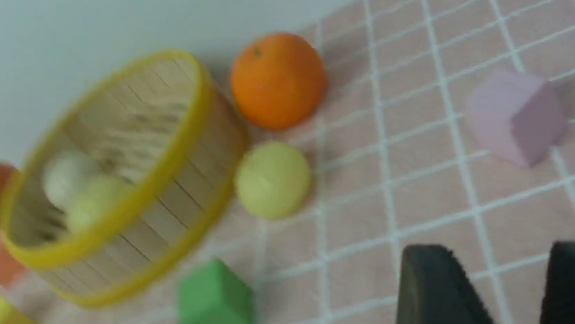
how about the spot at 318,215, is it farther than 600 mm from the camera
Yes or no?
no
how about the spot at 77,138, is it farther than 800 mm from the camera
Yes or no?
no
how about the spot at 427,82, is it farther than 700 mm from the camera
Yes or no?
no
